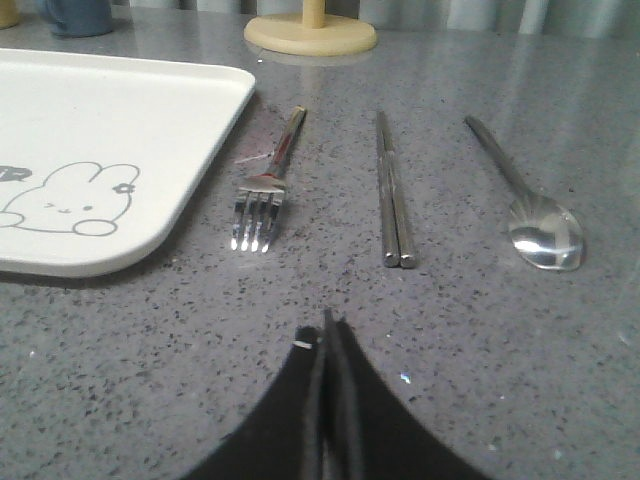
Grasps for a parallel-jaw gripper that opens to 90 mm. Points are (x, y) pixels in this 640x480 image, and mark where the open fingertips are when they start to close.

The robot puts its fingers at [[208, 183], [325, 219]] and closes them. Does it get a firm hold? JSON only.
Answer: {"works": false, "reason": "blocked"}

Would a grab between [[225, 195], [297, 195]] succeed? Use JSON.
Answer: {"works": true}

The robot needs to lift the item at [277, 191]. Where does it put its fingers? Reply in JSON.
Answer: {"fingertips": [[216, 203], [305, 207]]}

